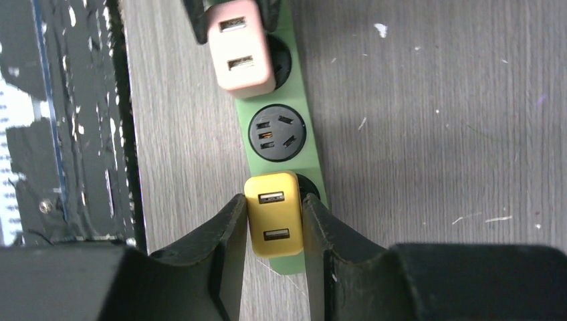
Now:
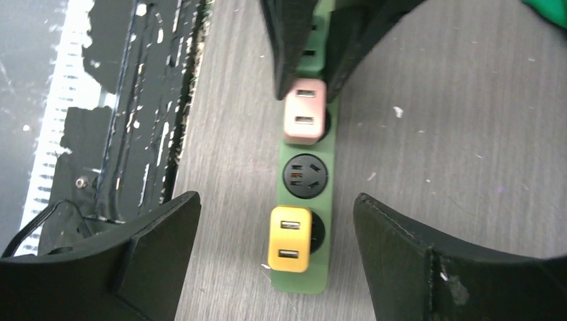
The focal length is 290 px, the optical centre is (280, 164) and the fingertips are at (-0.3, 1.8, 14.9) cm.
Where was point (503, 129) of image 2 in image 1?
[536, 13]
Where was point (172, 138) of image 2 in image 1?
[122, 135]
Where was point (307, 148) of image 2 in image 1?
[269, 97]
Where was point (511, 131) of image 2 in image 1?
[549, 12]
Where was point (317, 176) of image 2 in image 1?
[291, 129]
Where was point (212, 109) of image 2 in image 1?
[155, 89]
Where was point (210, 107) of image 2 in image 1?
[152, 88]
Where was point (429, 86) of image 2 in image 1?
out of view
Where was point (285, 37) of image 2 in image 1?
out of view
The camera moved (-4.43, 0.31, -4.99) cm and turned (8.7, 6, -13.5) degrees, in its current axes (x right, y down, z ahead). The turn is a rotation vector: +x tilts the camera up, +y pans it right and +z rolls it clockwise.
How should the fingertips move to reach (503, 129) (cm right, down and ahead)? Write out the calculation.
Match in image 1: (536, 13)
Lens distortion: small
Without the rotation = (536, 13) rotated by (-8.7, -6, 13.5) degrees = (496, 126)
Parallax in x = 496 - 503 = -7 px, too small to triangulate
Depth by eye ≈ 25.8 cm
Right of the camera ≈ 20.1 cm
Down from the camera ≈ -3.1 cm
Offset = (right, down, depth) - fingertips = (20.1, -3.1, 25.8) - (-0.3, 1.8, 14.9) = (20.4, -4.9, 10.9) cm
Between the fingers? no
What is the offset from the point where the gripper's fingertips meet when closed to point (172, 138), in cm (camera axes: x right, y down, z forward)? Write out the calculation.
Match in image 1: (122, 135)
Lens distortion: small
Without the rotation = (122, 135) rotated by (-8.7, -6, 13.5) degrees = (90, 137)
Parallax in x = 90 - 172 = -82 px
Pixels from centre = 90 - 280 = -190 px
Depth = (focal length * move right - pixels from centre * move ahead) / parallax = (290 * (-4.43) - (-190) * (-4.99)) / (-82) = (-1284.7 - 948.1) / (-82) = -2232.8 / (-82) = 27.2 cm
Right of the camera = (x - centre x) * depth / focal length = (172 - 280) * 27.2 / 290 = -10.1 cm
Down from the camera = (y - centre y) * depth / focal length = (138 - 164) * 27.2 / 290 = -2.4 cm
Offset = (right, down, depth) - fingertips = (-10.1, -2.4, 27.2) - (-0.3, 1.8, 14.9) = (-9.8, -4.2, 12.3) cm
Between the fingers? no
